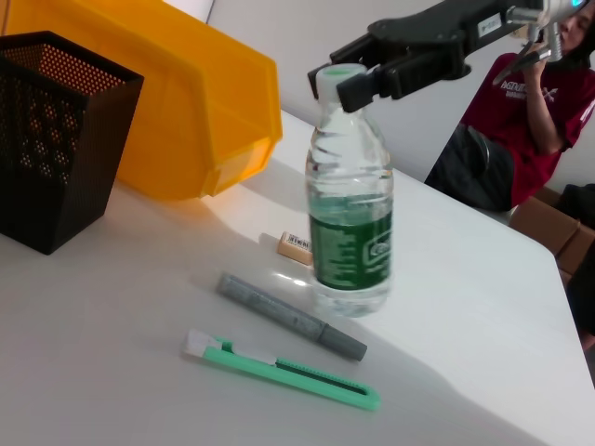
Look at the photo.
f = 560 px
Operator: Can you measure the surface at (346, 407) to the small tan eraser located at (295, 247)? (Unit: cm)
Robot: 15.7 centimetres
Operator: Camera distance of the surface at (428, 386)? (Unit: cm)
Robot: 39.8 centimetres
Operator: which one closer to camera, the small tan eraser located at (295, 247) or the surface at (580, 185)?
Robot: the small tan eraser located at (295, 247)
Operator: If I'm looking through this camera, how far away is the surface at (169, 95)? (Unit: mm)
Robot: 411 millimetres
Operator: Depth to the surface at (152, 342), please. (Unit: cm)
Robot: 32.5 centimetres
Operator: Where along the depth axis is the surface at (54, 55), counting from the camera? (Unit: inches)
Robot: 14.7 inches
